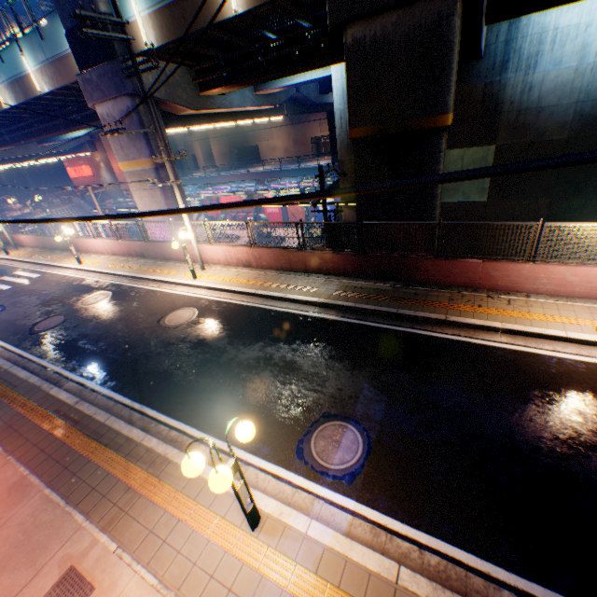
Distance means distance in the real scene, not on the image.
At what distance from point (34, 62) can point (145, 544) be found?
24766mm

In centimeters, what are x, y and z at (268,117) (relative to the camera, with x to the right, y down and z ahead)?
(-254, -1519, 2498)

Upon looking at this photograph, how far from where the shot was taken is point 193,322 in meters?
11.1

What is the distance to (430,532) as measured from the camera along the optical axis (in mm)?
4625

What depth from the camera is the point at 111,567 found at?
15.3 feet

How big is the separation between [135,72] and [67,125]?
1873 cm

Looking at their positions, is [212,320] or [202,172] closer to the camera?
[212,320]

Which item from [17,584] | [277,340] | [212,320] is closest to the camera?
[17,584]

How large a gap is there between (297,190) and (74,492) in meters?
23.3

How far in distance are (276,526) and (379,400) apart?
3.30 m

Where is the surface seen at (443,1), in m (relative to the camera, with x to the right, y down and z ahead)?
(3.89, -7.97, 8.01)

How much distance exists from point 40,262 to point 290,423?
22.8 meters

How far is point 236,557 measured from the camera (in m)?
4.53

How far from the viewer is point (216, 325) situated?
35.0 ft

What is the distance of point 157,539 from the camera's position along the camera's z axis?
4895 mm

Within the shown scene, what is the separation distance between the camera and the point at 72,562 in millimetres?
4785

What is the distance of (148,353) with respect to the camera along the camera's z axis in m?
9.80

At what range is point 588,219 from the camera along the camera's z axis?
16172 mm

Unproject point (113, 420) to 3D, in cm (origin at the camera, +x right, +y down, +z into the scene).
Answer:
(-449, 296, 725)

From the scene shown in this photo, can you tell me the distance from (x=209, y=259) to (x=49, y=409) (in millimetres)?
9032

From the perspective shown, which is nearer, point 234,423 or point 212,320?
point 234,423

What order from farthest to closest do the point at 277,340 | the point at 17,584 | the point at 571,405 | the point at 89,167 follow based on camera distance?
the point at 89,167 > the point at 277,340 > the point at 571,405 > the point at 17,584

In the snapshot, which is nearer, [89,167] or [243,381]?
[243,381]
